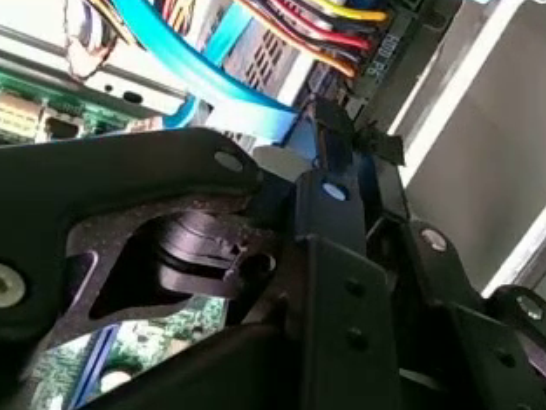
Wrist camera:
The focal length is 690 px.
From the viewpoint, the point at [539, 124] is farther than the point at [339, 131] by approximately 8 centimetres.
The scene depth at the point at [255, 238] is 11 centimetres.
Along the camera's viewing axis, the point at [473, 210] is 26 centimetres out.
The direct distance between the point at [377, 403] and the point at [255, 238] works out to 4 centimetres.
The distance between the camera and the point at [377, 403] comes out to 8 centimetres.
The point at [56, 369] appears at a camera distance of 39 centimetres.
